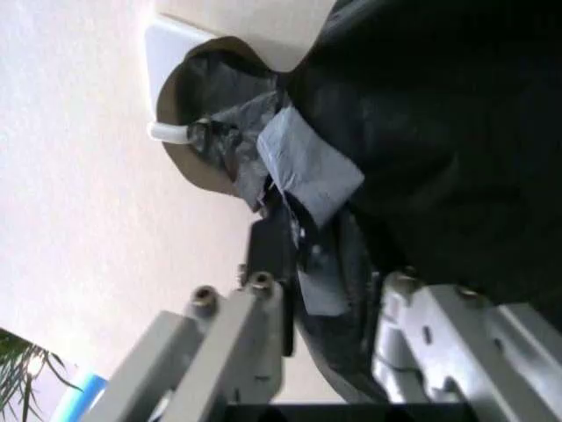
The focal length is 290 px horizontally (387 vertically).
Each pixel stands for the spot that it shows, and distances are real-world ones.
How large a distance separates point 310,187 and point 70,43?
0.595 ft

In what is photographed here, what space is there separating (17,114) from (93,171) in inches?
2.69

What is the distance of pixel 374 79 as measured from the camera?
0.392 ft

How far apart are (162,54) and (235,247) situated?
0.393ft

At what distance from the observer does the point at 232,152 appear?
0.14m

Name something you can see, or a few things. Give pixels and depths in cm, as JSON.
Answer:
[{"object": "garbage bag", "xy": [306, 176], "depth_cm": 12.4}, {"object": "hook", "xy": [168, 132], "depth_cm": 14.2}]

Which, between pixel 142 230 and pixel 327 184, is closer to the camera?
pixel 327 184

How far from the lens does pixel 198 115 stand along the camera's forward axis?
14.3 centimetres

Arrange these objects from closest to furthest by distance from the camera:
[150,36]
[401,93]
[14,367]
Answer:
1. [401,93]
2. [150,36]
3. [14,367]

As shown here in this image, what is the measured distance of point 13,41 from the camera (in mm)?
198

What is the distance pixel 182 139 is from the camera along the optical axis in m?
0.14

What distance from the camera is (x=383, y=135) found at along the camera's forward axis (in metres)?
0.12

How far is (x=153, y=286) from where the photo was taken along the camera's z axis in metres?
0.31

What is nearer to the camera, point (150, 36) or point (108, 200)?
point (150, 36)

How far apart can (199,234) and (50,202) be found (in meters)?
0.17

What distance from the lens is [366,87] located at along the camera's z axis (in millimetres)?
120

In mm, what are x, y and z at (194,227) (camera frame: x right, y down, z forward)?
(-71, 10, 242)

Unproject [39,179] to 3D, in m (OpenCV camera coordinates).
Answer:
(-0.229, -0.023, 0.271)
